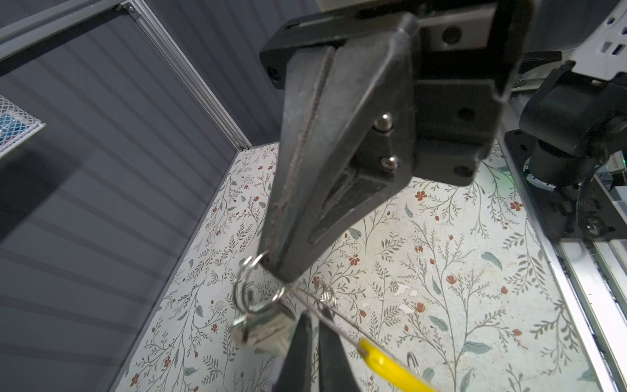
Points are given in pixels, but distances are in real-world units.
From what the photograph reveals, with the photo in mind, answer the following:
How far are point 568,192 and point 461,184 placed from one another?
33.8cm

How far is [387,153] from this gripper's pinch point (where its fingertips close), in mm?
74

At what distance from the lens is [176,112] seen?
63.5cm

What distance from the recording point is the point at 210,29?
566 mm

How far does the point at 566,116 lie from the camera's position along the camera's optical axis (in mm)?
237

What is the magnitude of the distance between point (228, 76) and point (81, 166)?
1.348ft

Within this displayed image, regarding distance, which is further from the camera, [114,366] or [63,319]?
[114,366]

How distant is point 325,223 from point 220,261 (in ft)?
1.619

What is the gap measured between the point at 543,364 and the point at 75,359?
730 mm

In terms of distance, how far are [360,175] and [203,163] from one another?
70.9 cm

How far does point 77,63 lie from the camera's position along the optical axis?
45.0 cm

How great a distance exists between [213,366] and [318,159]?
449mm

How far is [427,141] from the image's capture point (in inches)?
3.91

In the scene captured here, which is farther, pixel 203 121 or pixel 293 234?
pixel 203 121

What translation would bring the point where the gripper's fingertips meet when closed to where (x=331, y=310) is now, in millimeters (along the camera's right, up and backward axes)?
(28, -109, -235)

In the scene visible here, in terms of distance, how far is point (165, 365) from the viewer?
16.24 inches

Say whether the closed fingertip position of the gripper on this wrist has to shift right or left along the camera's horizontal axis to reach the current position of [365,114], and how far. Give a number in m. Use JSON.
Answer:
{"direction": "right", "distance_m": 0.017}

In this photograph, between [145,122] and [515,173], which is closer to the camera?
[515,173]

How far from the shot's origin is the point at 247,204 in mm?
596

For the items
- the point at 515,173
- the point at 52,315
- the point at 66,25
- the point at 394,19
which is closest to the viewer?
the point at 394,19

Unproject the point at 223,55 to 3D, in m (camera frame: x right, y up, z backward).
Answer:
(-0.249, 0.365, -0.609)

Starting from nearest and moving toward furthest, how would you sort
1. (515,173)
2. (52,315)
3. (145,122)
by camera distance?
(515,173), (52,315), (145,122)

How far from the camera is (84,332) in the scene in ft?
1.412

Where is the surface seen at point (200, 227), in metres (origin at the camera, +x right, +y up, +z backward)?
(-0.318, -0.082, -0.619)

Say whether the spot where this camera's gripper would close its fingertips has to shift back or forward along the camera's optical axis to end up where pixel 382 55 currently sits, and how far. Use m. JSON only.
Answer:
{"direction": "back", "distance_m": 0.028}

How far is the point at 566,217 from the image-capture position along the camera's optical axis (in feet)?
0.941

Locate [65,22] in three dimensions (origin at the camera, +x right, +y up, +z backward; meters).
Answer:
(-0.480, 0.315, -0.426)
